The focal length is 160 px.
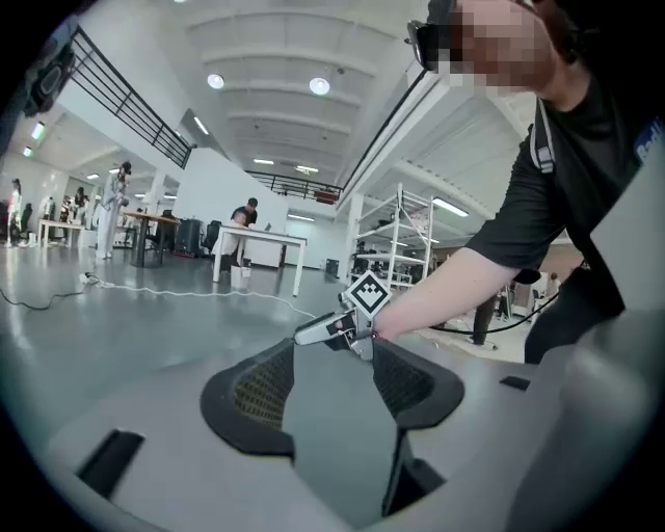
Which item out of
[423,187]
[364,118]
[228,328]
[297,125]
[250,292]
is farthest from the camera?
[297,125]

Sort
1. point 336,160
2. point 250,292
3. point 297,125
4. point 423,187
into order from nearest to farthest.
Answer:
point 250,292 < point 423,187 < point 297,125 < point 336,160

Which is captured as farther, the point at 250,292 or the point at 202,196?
the point at 202,196

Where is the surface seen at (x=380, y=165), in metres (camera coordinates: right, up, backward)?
(0.860, 1.762, -2.484)

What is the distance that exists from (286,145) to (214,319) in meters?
8.350

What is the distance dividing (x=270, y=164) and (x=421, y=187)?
8431mm

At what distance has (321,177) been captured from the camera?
28.170ft

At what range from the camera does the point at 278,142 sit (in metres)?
6.208

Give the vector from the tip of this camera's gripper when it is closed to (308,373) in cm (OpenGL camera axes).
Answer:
(-12.1, -45.1, -52.2)

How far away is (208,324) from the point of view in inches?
31.75

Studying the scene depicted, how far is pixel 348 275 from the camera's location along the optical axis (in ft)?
12.467

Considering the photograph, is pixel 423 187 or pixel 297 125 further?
pixel 297 125

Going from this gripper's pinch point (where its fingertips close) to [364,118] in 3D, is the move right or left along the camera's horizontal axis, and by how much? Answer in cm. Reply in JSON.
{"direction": "right", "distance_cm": 104.8}

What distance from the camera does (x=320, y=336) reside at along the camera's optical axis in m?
0.256

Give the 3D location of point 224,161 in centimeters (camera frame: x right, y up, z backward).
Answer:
(-340.4, 324.3, -387.0)

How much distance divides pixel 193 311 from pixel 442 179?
4368mm

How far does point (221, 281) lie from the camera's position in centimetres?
191.7

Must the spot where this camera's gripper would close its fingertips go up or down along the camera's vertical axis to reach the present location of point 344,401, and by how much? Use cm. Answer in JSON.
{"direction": "down", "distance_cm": 48.1}

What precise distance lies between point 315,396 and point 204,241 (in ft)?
15.805

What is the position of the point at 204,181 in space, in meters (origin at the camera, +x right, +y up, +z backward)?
(-3.983, 2.568, -3.732)

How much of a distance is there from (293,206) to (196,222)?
130.92 inches

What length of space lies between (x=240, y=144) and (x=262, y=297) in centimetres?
892.6

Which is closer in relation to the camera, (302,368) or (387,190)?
(302,368)

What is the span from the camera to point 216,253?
1.789 meters

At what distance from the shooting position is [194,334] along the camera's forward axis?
2.186 feet

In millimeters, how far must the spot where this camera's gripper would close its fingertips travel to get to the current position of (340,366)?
774

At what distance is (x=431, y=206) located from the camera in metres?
1.992
